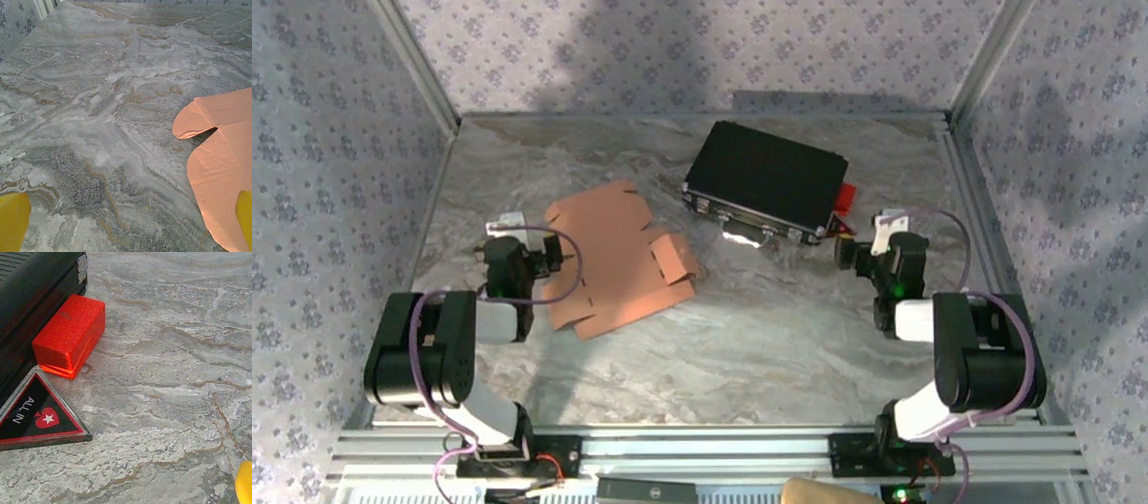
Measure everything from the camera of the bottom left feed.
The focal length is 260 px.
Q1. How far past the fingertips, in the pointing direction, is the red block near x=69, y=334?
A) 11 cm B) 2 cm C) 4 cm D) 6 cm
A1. A

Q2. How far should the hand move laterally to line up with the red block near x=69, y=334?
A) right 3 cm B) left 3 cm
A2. B

